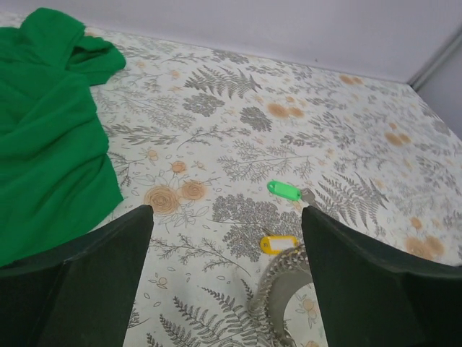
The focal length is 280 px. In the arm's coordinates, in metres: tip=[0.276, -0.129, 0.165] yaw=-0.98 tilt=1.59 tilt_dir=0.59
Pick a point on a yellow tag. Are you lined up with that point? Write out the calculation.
Yellow tag: pixel (271, 245)
Going straight down, the gripper lands at: (177, 300)
Gap right in the image ≈ 0.099 m
Gap up in the image ≈ 0.069 m
Image right, in the arm's axes = (cos(yaw), sin(yaw)) = (cos(-0.98), sin(-0.98)) = (0.557, -0.830)
Image up, in the arm's axes = (-sin(yaw), cos(yaw)) = (0.830, 0.557)
Move = gap right × image right + gap up × image up = 0.099 × (0.557, -0.830) + 0.069 × (0.830, 0.557) = (0.112, -0.044) m
Goal = tip + move = (0.276, -0.129) + (0.112, -0.044) = (0.388, -0.173) m
Length of the move = √(0.112² + (-0.044)²) = 0.120 m
Lined up (within 0.02 m)? 0.120 ≥ 0.02, so no
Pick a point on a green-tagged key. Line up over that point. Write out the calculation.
Green-tagged key: pixel (281, 189)
Going straight down, the gripper lands at: (177, 300)
Gap right in the image ≈ 0.123 m
Gap up in the image ≈ 0.155 m
Image right, in the arm's axes = (cos(yaw), sin(yaw)) = (cos(-0.98), sin(-0.98)) = (0.557, -0.830)
Image up, in the arm's axes = (-sin(yaw), cos(yaw)) = (0.830, 0.557)
Move = gap right × image right + gap up × image up = 0.123 × (0.557, -0.830) + 0.155 × (0.830, 0.557) = (0.197, -0.016) m
Goal = tip + move = (0.276, -0.129) + (0.197, -0.016) = (0.473, -0.145) m
Length of the move = √(0.197² + (-0.016)²) = 0.198 m
Lined up before the move (within 0.02 m)? 0.198 ≥ 0.02, so no
